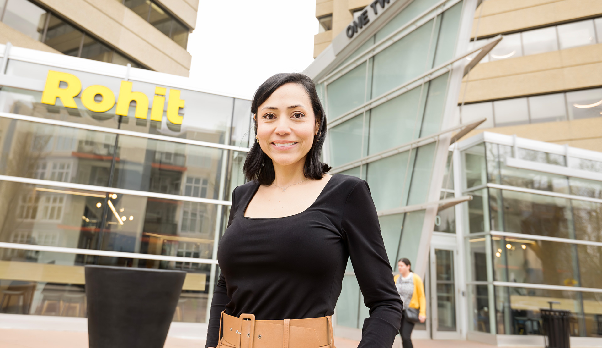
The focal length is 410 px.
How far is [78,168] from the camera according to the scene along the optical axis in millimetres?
9672

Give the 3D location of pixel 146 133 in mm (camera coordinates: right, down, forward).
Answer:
(-3892, -1016, 10203)

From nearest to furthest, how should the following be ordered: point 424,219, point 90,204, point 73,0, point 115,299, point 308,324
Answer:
point 308,324
point 115,299
point 424,219
point 90,204
point 73,0

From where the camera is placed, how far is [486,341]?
11164 millimetres

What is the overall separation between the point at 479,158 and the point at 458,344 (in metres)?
5.28

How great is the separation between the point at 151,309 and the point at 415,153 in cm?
616

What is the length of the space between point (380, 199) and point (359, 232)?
8.07m

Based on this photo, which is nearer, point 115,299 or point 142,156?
point 115,299

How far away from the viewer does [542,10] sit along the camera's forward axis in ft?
59.7

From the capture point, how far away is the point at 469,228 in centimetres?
1238

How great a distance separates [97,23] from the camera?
1692cm

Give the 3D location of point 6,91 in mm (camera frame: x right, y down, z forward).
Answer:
(-6950, -1939, 9586)

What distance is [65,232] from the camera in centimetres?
920

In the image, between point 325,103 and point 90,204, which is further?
point 325,103

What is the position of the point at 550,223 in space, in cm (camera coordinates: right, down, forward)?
(740, 145, 1206)

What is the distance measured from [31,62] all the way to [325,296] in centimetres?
1115

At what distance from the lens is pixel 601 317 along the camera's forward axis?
1171 cm

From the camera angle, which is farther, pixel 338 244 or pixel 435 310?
pixel 435 310

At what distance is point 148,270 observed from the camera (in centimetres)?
350

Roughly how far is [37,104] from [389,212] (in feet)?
28.2

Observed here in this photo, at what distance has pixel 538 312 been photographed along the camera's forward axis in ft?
36.4

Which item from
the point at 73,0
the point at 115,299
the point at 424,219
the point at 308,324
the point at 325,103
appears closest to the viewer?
the point at 308,324

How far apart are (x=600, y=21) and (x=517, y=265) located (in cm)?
1221
